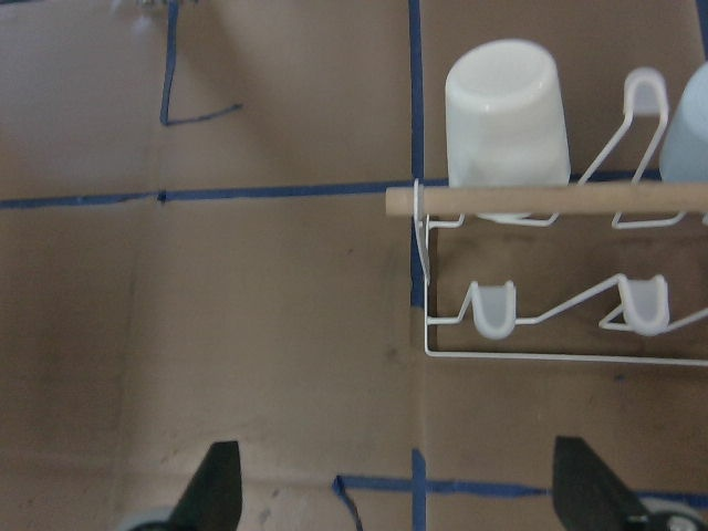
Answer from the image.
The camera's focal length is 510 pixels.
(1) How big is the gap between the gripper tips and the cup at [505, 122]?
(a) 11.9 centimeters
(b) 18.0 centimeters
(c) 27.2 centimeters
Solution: (b)
